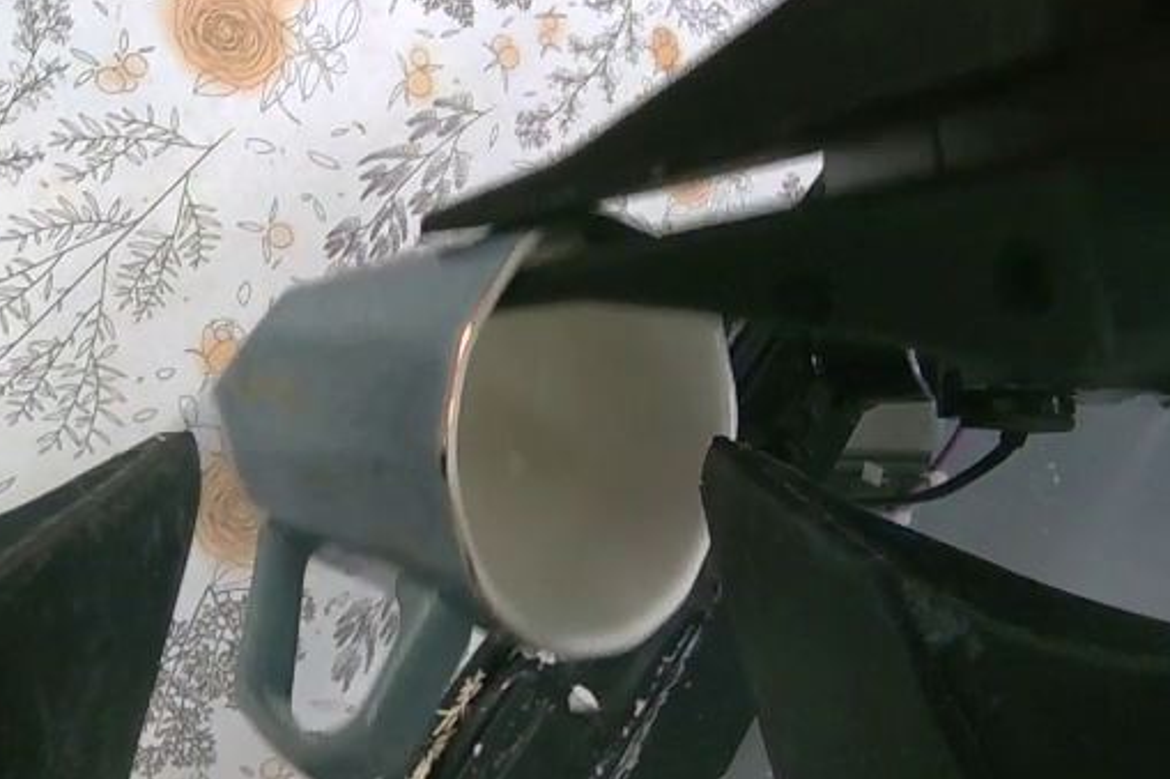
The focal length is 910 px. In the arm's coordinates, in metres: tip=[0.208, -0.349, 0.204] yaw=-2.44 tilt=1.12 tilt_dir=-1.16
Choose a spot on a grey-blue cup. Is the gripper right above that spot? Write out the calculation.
Grey-blue cup: pixel (506, 456)
Where the gripper would land: (451, 457)
Offset right in the picture: about 0.043 m
Offset up in the picture: about 0.003 m
Picture right, in the arm's axes = (cos(yaw), sin(yaw)) = (cos(-2.44), sin(-2.44)) = (-0.764, -0.645)
Picture up, in the arm's axes = (-sin(yaw), cos(yaw)) = (0.645, -0.764)
Move = offset right * picture right + offset up * picture up = 0.043 * (-0.764, -0.645) + 0.003 * (0.645, -0.764) = (-0.031, -0.030) m
Target = tip + move = (0.208, -0.349) + (-0.031, -0.030) = (0.177, -0.379) m
Length of the move = sqrt((-0.031)^2 + (-0.030)^2) = 0.043 m
Lined up (within 0.02 m)? 0.043 >= 0.02, so no
